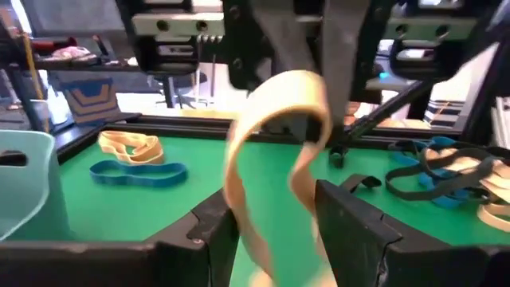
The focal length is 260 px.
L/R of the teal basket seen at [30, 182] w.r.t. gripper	left
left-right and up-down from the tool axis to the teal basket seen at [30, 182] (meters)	0.25 left and 0.08 down
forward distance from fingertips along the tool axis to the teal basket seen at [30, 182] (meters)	0.15
